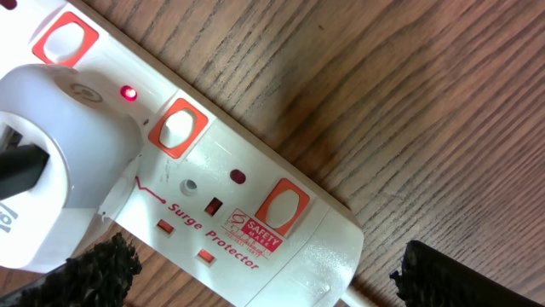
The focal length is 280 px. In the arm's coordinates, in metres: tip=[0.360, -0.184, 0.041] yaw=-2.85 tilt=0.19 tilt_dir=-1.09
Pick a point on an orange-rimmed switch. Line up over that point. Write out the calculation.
Orange-rimmed switch: pixel (284, 205)
Spot straight below the gripper: (271, 221)
Offset right in the picture: about 0.005 m
Offset up in the picture: about 0.006 m
Picture right, in the arm's axes = (cos(yaw), sin(yaw)) = (cos(-2.85), sin(-2.85)) = (-0.958, -0.287)
Picture up, in the arm's axes = (-sin(yaw), cos(yaw)) = (0.287, -0.958)
Move = offset right * picture right + offset up * picture up = 0.005 * (-0.958, -0.287) + 0.006 * (0.287, -0.958) = (-0.003, -0.007) m
Goal = tip + move = (0.360, -0.184) + (-0.003, -0.007) = (0.357, -0.191) m
Length of the move = sqrt((-0.003)^2 + (-0.007)^2) = 0.008 m
Lined up to begin with (within 0.02 m)? 0.008 < 0.02, so yes
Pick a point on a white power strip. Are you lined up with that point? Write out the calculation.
White power strip: pixel (224, 208)
Spot straight below the gripper: (271, 221)
Offset right in the picture: about -0.020 m
Offset up in the picture: about 0.005 m
Picture right, in the arm's axes = (cos(yaw), sin(yaw)) = (cos(-2.85), sin(-2.85)) = (-0.958, -0.287)
Picture up, in the arm's axes = (-sin(yaw), cos(yaw)) = (0.287, -0.958)
Move = offset right * picture right + offset up * picture up = -0.020 * (-0.958, -0.287) + 0.005 * (0.287, -0.958) = (0.021, 0.001) m
Goal = tip + move = (0.360, -0.184) + (0.021, 0.001) = (0.381, -0.183) m
Length of the move = sqrt(0.021^2 + 0.001^2) = 0.021 m
Lined up (within 0.02 m)? 0.021 >= 0.02, so no
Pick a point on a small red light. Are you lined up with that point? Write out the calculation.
Small red light: pixel (129, 94)
Spot straight below the gripper: (271, 221)
Offset right in the picture: about -0.058 m
Offset up in the picture: about 0.052 m
Picture right, in the arm's axes = (cos(yaw), sin(yaw)) = (cos(-2.85), sin(-2.85)) = (-0.958, -0.287)
Picture up, in the arm's axes = (-sin(yaw), cos(yaw)) = (0.287, -0.958)
Move = offset right * picture right + offset up * picture up = -0.058 * (-0.958, -0.287) + 0.052 * (0.287, -0.958) = (0.070, -0.033) m
Goal = tip + move = (0.360, -0.184) + (0.070, -0.033) = (0.430, -0.217) m
Length of the move = sqrt(0.070^2 + (-0.033)^2) = 0.077 m
Lined up (within 0.02 m)? 0.077 >= 0.02, so no
